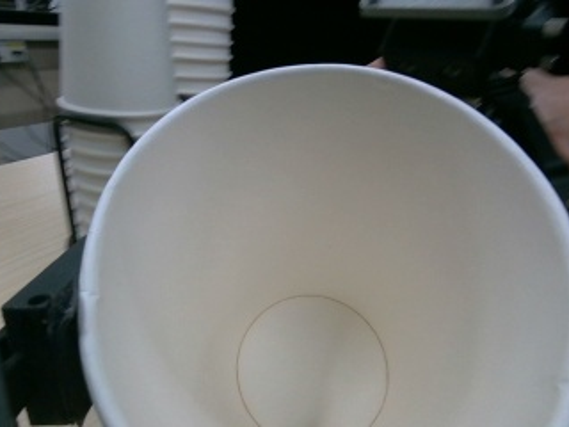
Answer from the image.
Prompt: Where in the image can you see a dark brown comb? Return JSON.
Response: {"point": null}

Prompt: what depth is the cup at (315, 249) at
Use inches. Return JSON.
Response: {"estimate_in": 4.8}

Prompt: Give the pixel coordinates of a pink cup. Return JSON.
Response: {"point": null}

